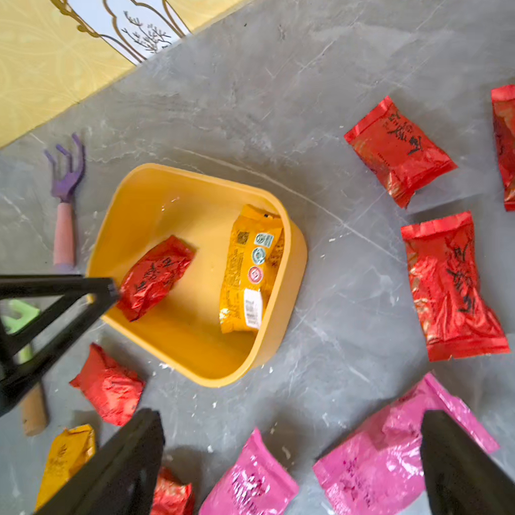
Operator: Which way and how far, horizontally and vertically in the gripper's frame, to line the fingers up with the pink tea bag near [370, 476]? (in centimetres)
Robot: Go 6cm right and 17cm down.
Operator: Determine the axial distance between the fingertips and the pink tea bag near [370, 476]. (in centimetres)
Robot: About 8cm along the axis.
